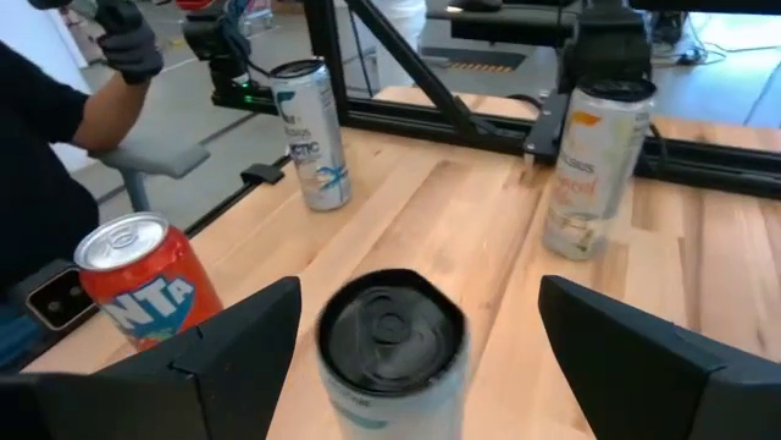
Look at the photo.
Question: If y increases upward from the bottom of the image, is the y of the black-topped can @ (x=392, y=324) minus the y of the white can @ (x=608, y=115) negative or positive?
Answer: negative

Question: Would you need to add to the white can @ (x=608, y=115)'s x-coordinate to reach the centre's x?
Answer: no

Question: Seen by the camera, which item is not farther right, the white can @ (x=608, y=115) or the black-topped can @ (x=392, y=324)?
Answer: the black-topped can

